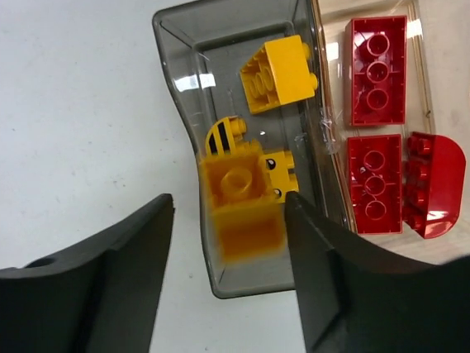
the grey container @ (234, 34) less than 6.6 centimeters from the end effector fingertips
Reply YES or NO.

NO

